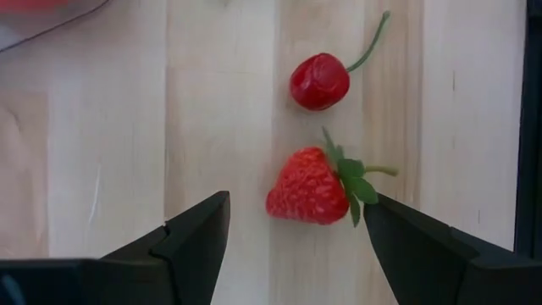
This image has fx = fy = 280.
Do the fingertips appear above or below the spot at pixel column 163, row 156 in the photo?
Below.
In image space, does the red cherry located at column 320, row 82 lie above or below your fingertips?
Above.
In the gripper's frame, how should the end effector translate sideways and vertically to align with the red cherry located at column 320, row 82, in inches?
Right: 0.3 in; up: 1.8 in.
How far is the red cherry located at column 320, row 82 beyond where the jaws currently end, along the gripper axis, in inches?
0.6 in.
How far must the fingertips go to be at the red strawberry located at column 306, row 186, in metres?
0.012 m.
